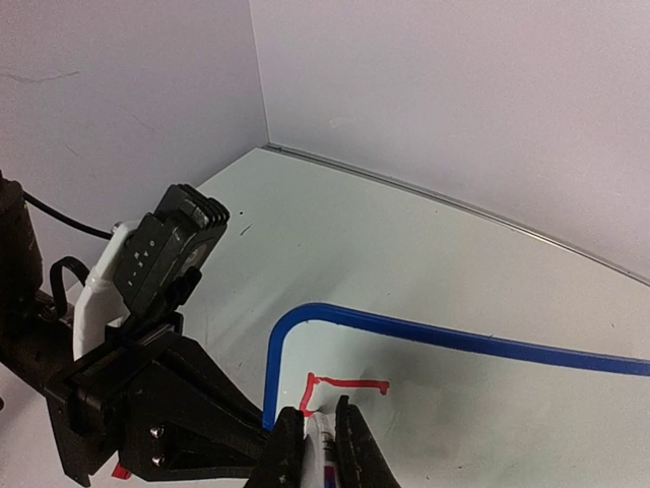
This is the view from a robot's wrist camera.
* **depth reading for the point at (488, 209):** 0.492 m
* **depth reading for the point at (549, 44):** 0.299 m
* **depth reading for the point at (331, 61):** 0.500 m
